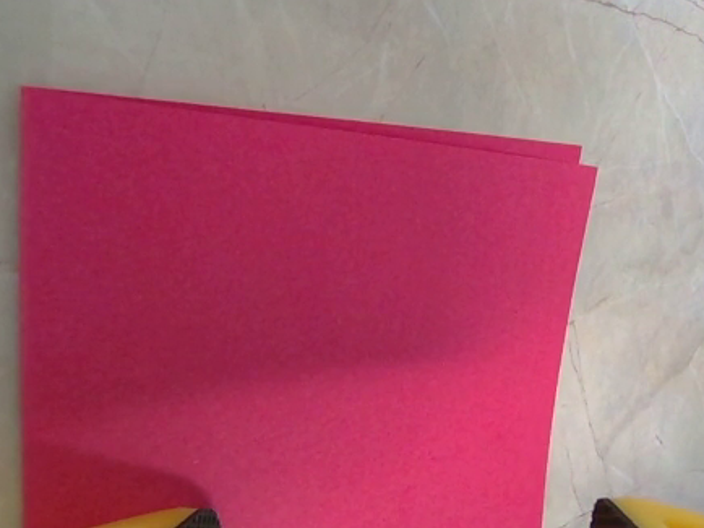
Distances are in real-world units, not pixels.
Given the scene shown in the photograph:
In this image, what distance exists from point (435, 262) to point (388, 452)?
33 mm

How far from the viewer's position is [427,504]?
4.57 inches

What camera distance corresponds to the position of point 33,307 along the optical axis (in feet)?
0.24

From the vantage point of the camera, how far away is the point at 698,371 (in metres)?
0.16

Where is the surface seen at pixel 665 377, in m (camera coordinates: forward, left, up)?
(0.155, -0.080, -0.029)

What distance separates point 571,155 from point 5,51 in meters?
0.09

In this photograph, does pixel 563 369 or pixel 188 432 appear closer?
pixel 188 432

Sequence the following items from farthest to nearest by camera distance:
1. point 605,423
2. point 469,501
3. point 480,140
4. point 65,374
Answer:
point 605,423 > point 469,501 > point 480,140 > point 65,374

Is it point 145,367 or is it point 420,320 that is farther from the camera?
point 420,320

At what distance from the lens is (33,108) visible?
6.8 cm

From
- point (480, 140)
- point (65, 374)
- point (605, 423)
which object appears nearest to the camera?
point (65, 374)

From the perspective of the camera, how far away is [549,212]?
11.6 cm

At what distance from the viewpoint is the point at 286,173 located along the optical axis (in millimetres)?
85

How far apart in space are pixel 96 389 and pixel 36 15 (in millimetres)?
42

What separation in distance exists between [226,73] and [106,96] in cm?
1.4

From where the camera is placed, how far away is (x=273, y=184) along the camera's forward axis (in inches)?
3.32

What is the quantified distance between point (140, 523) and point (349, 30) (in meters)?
0.07

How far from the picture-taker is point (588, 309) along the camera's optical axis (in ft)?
0.43

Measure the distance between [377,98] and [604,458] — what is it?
0.353 ft

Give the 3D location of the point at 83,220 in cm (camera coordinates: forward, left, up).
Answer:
(7.3, 3.0, 0.5)

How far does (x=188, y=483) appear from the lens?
88 mm

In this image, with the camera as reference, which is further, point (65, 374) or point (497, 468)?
point (497, 468)

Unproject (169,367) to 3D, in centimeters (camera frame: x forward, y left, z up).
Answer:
(8.3, 2.3, -1.3)
